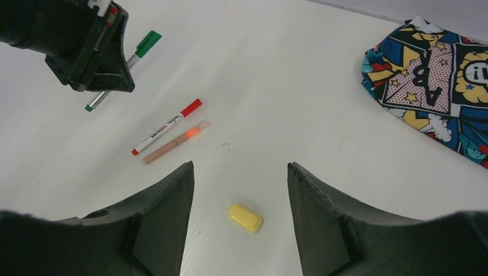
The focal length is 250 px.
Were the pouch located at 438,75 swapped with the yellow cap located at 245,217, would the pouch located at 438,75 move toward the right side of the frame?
no
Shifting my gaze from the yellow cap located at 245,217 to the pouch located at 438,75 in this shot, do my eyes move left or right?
right
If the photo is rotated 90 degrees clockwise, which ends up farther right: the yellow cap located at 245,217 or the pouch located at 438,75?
the pouch
